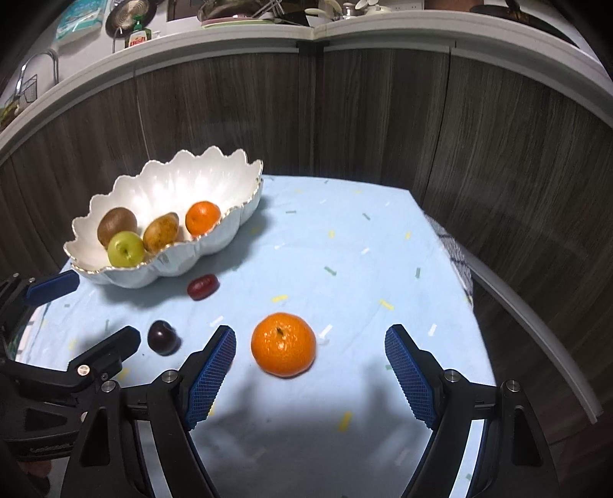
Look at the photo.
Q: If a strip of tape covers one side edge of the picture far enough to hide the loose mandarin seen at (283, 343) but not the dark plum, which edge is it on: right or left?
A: Right
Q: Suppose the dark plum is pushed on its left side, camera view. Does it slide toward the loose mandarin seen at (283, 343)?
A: Yes
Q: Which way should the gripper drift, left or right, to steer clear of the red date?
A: Right
